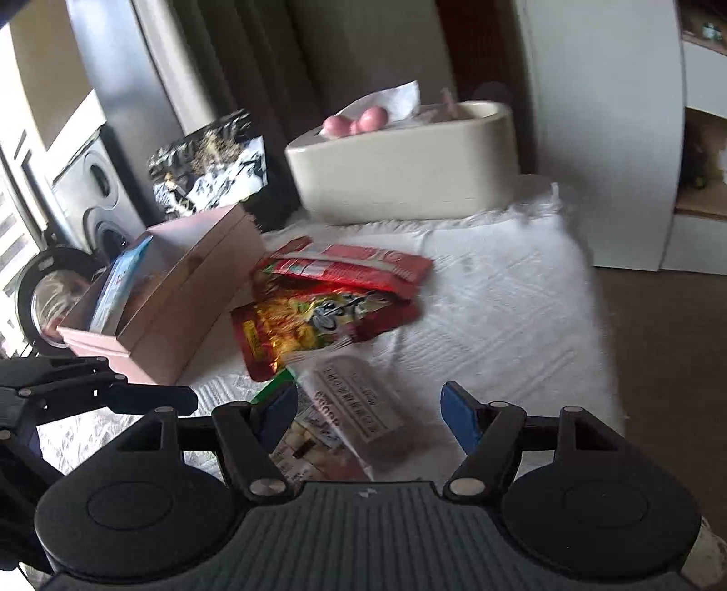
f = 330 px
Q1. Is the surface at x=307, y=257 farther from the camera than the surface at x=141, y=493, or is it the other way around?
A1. The surface at x=307, y=257

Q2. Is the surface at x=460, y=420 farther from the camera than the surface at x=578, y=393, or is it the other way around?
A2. The surface at x=578, y=393

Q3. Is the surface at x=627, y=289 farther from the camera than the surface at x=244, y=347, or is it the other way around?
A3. The surface at x=627, y=289

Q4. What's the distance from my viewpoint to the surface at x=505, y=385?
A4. Roughly 18 cm

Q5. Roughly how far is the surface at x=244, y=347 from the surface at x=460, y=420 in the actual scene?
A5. Roughly 17 cm

